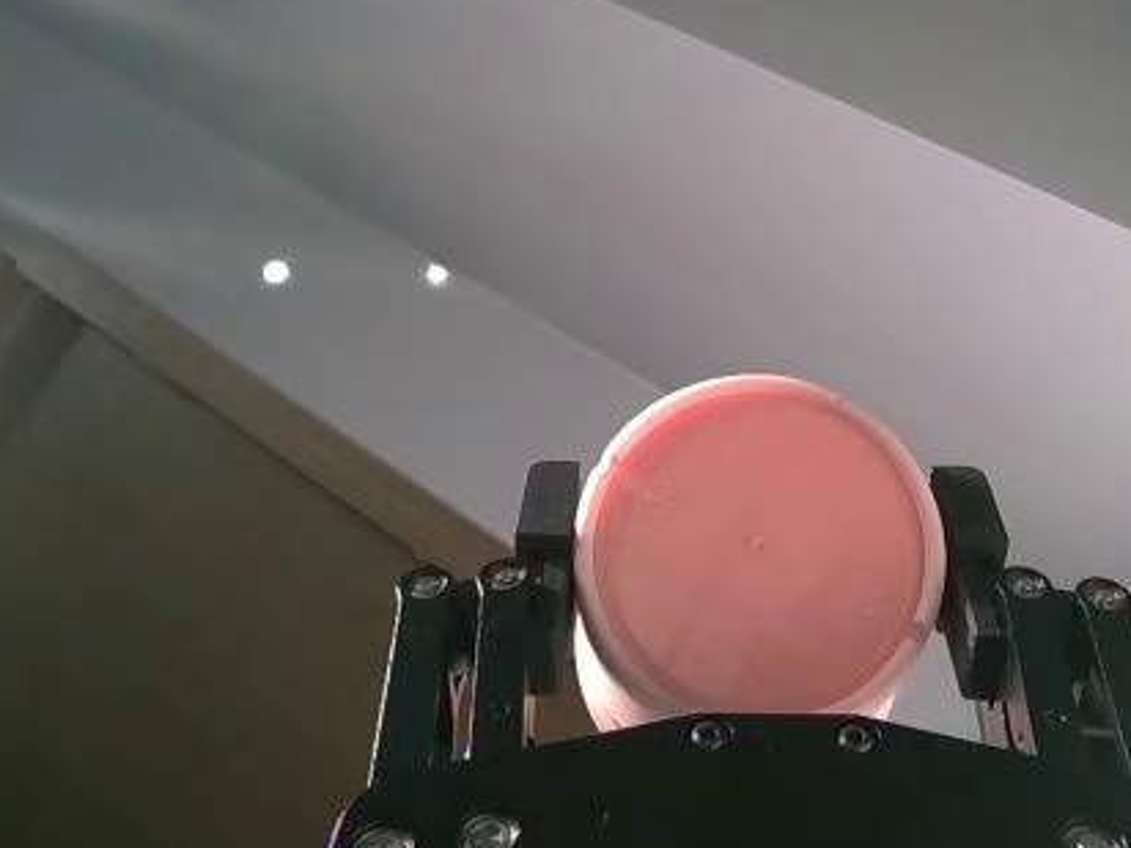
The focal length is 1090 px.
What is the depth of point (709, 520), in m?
0.161
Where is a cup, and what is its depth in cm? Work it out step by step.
Pixel: (753, 572)
Edge pixels: (575, 556), (942, 538)
Size in the image = sqrt((942 - 575)^2 + (556 - 538)^2) = 367 px
True size: about 5.4 cm
Distance from the camera = focal length * true size / size in the image = 1090 * 5.4 / 367 = 16.0 cm
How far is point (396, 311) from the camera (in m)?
1.312
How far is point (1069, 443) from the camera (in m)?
0.848
